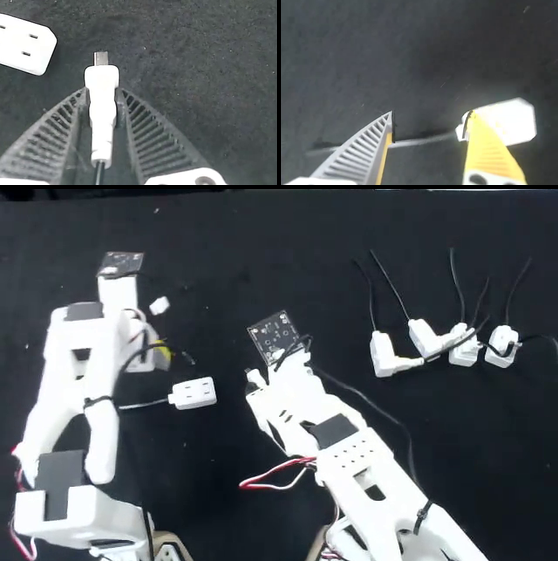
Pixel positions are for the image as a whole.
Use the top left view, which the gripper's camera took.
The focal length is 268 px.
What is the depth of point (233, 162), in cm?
16.9
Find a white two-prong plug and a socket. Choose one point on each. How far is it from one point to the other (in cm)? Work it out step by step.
White two-prong plug: at (101, 101), depth ≈ 12.2 cm
Socket: at (10, 42), depth ≈ 17.0 cm
Offset in the image plane ≈ 6.8 cm
Depth offset = 17.0 − 12.2 = 4.8 cm
Distance = √(offset in the image plane² + depth offset²) = √(6.8² + 4.8²) = 8.3 cm
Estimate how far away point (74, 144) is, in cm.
9.6
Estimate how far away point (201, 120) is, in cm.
17.6
